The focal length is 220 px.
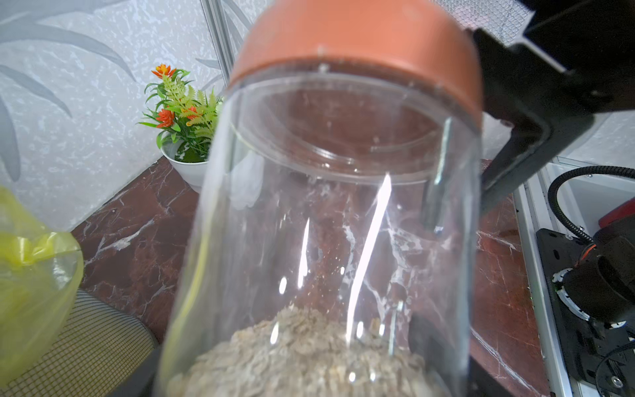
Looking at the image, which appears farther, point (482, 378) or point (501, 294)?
point (501, 294)

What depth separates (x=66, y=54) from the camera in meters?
0.348

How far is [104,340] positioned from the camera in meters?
0.194

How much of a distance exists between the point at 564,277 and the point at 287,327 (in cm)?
42.8

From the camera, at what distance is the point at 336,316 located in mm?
61

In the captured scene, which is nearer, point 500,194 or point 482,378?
point 482,378

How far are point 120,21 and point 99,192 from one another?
0.294m

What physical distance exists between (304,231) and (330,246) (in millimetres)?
10

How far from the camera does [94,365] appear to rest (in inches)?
6.90

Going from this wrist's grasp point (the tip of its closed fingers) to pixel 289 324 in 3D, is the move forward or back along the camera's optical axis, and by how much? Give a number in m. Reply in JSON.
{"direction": "back", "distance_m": 0.034}

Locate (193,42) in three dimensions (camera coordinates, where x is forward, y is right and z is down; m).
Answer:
(0.532, -0.293, -0.347)

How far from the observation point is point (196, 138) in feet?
1.066

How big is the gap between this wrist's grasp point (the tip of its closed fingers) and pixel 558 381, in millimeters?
352

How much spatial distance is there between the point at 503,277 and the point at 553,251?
94 mm

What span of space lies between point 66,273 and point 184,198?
291 mm

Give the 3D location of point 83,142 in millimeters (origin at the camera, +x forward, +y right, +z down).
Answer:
(394, -412, -91)

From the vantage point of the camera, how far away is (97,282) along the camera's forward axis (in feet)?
1.071

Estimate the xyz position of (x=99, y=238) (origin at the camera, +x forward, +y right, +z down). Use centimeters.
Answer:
(37.0, -36.1, 6.3)

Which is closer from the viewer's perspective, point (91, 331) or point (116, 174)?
point (91, 331)

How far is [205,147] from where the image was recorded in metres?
0.349

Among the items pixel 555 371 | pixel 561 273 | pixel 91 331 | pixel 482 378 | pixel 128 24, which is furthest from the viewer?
pixel 128 24

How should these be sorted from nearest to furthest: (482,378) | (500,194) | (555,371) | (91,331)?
(482,378)
(500,194)
(91,331)
(555,371)

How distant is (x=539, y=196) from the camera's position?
0.414 m

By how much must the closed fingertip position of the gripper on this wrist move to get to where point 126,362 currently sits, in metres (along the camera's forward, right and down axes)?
(0.114, -0.179, 0.096)

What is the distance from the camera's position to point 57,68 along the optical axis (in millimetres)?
342

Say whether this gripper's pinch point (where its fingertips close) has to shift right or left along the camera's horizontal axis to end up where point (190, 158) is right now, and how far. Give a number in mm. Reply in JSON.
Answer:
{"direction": "left", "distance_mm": 202}

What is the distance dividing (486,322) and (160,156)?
2.182 feet
